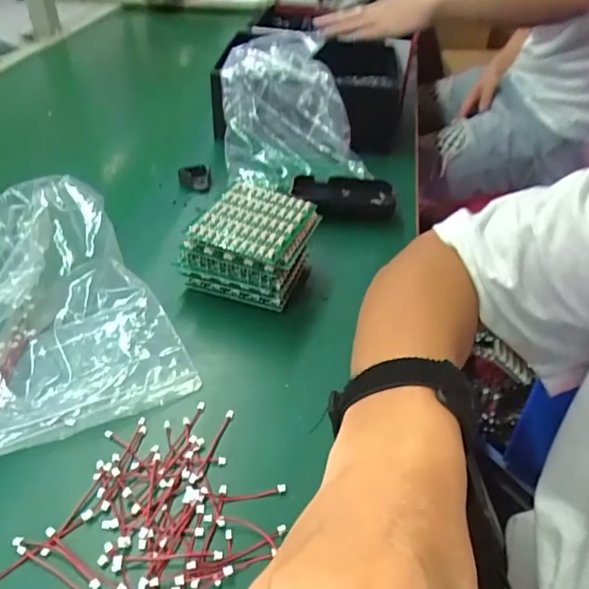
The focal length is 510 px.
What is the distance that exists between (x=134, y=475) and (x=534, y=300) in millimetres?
268

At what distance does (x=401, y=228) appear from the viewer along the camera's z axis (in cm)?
52.7

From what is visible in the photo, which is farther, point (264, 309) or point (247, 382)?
point (264, 309)

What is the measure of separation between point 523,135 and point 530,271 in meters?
0.929

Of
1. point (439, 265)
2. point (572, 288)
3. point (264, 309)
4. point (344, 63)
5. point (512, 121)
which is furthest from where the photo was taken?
point (512, 121)

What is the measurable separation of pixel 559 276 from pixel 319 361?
0.182 meters

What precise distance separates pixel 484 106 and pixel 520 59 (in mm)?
122

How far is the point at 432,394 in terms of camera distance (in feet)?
0.747

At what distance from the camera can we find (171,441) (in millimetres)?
338

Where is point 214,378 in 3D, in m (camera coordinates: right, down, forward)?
(-0.060, 0.062, 0.381)

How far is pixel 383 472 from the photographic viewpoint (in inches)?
7.56

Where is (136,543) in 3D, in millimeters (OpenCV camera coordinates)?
(-89, 139, 287)

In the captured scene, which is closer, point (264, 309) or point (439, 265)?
point (439, 265)

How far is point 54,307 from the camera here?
0.426 m

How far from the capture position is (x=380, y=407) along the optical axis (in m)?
0.231

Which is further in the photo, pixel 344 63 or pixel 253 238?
pixel 344 63

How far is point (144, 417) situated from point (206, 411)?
4.2 cm

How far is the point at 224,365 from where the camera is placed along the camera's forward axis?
1.284ft

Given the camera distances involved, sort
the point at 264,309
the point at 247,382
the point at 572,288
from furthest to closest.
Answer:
the point at 264,309
the point at 247,382
the point at 572,288

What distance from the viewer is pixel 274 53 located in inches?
24.77

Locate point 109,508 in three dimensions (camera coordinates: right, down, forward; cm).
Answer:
(-10.9, 12.6, 30.1)

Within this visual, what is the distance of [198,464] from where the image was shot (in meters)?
0.325

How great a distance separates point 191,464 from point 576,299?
253 mm
